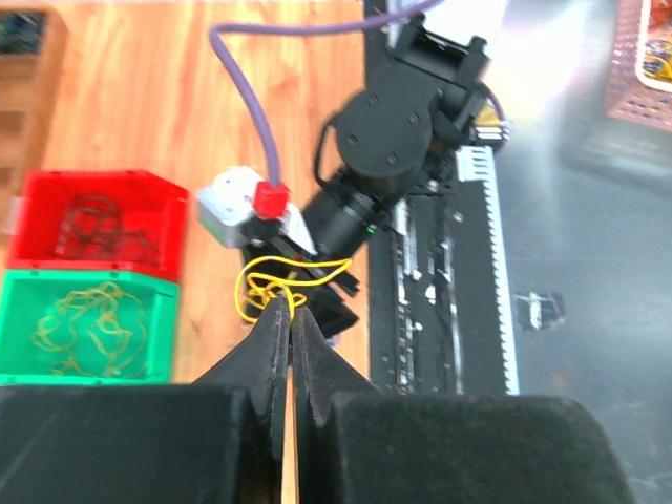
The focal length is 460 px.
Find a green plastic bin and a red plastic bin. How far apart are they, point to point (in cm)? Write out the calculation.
Green plastic bin: at (20, 362), depth: about 49.7 cm
Red plastic bin: at (138, 246), depth: about 57.1 cm
Offset in the image plane: about 16.8 cm
Depth offset = 57.1 - 49.7 = 7.4 cm
Distance = sqrt(offset in the image plane^2 + depth offset^2) = sqrt(16.8^2 + 7.4^2) = 18.4 cm
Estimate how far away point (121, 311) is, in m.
0.546
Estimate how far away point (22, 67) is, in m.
0.632
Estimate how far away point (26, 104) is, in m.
0.642
